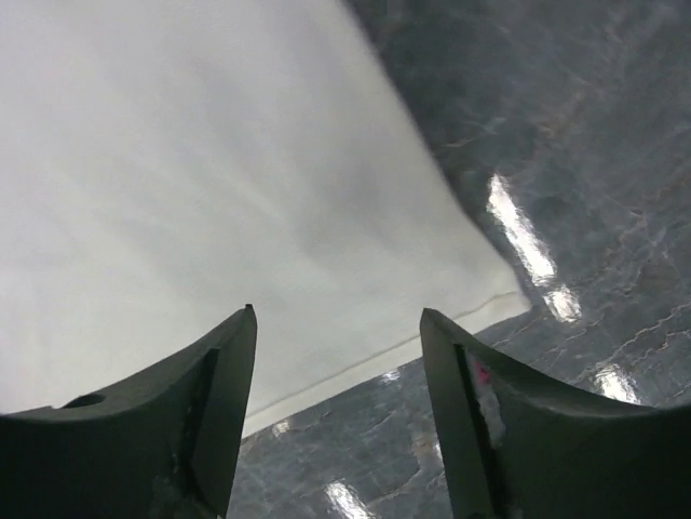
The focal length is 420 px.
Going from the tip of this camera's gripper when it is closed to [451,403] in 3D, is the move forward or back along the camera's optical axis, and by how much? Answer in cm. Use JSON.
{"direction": "back", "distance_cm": 3.8}

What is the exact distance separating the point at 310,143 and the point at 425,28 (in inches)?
2.31

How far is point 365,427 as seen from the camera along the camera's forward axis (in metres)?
0.21

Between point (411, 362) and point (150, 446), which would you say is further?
point (411, 362)

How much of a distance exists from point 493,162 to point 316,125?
70mm

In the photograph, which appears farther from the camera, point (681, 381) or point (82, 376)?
point (82, 376)

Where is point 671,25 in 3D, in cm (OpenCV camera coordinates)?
(10.5, -7.5, 13.5)

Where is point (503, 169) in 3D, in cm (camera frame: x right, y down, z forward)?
(6.1, -3.4, 15.9)

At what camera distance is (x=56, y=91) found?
18.1 centimetres

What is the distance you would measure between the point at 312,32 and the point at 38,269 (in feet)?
0.60

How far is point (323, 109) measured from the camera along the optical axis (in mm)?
164

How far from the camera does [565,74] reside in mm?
145

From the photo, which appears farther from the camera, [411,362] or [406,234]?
[411,362]

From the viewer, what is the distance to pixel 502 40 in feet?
0.47

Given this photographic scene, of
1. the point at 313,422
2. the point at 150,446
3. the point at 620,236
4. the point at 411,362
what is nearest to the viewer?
the point at 150,446

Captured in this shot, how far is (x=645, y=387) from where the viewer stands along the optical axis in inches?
7.04

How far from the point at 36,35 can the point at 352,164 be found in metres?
0.14

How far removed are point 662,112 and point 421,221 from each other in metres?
0.09

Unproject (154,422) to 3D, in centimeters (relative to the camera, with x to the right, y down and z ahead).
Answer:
(-3.2, 2.7, 7.1)

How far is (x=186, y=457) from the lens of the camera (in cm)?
8.4

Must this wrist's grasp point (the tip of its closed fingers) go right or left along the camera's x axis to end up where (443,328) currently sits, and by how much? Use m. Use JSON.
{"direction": "right", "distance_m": 0.031}

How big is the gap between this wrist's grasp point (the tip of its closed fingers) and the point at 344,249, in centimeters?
4.2

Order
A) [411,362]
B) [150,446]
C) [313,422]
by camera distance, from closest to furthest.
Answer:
[150,446] < [411,362] < [313,422]

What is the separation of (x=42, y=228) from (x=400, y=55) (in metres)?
0.19

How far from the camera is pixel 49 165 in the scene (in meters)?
0.20

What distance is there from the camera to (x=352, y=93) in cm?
16.0

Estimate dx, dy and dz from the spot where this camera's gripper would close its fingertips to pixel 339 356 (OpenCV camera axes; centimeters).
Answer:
(0.0, 2.5, 5.3)
